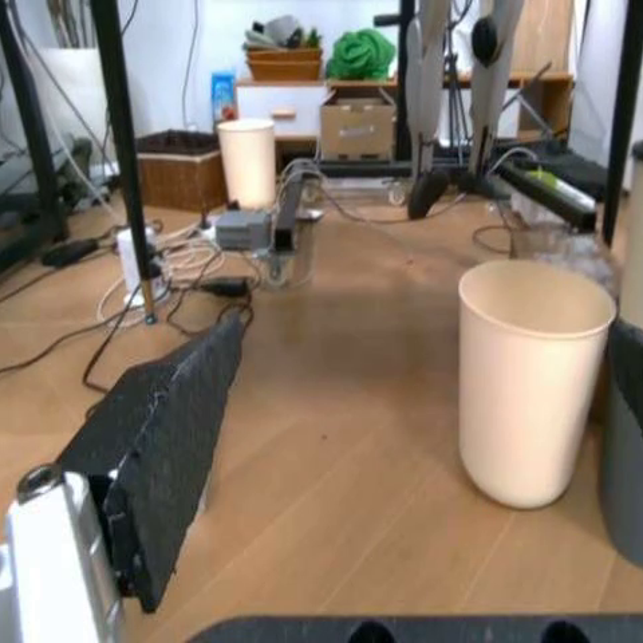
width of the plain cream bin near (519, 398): 19 centimeters.
